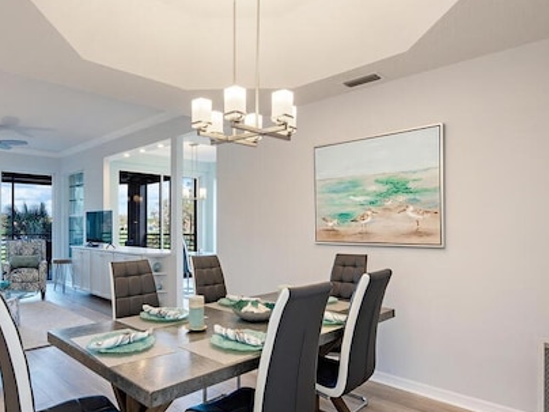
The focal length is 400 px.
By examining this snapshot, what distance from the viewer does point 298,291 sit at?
1522 millimetres

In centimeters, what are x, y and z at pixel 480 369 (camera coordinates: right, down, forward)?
(147, 121, 317)

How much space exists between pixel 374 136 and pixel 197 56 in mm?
1667

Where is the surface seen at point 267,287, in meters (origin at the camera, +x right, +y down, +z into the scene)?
(-0.11, 0.90, 4.38)

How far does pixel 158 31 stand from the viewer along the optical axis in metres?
3.11

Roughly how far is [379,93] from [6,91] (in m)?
4.10

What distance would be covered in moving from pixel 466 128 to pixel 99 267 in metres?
5.38

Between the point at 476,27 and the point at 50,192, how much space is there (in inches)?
323

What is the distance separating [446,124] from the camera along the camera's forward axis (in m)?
3.38

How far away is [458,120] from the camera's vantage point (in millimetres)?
3335

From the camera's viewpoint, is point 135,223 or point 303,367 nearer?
point 303,367

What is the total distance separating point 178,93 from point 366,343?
2595 millimetres

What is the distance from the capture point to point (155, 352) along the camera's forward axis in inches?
68.7

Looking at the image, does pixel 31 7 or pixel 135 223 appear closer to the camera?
pixel 31 7

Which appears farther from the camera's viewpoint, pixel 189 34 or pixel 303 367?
pixel 189 34

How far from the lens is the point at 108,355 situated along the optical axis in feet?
5.42

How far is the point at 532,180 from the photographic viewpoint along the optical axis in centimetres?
305

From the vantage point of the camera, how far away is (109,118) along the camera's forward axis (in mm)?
5650

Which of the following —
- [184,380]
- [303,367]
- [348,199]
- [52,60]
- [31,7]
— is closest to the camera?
[184,380]

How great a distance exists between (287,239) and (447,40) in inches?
86.1

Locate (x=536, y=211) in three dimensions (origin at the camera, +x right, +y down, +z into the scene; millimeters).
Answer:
(1723, 49, 3029)

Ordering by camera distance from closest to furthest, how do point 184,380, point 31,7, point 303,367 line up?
1. point 184,380
2. point 303,367
3. point 31,7

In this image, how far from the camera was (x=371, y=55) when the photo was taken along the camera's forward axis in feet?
10.4
